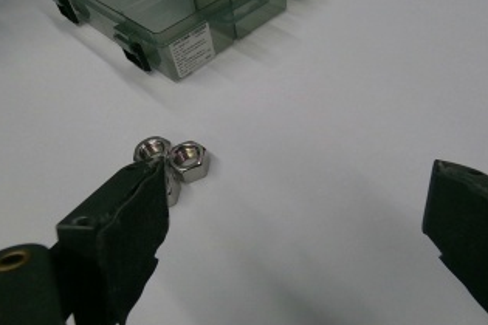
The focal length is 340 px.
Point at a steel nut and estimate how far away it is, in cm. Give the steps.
Position in the image: (189, 153)
Opposite edges: (182, 143), (197, 179)
Span in pixels = √((197 − 182)² + (179 − 143)²) = 39 px
Actual span ≈ 2.3 cm
Distance = focal length × actual span / span in pixels = 340 × 2.3 / 39 = 20.1 cm
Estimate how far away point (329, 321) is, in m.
0.142
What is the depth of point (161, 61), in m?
0.239
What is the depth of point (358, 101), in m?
0.221
